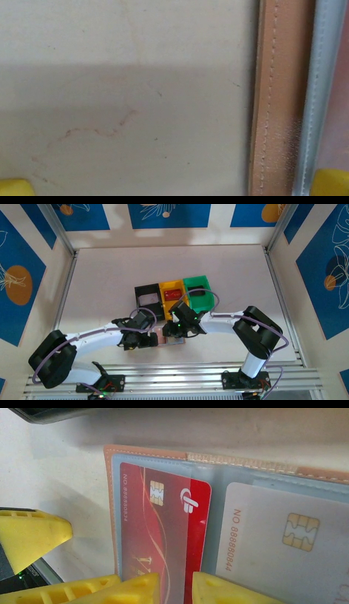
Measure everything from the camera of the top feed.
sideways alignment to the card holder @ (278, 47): 3 centimeters right
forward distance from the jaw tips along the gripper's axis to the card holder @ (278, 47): 1 centimeter
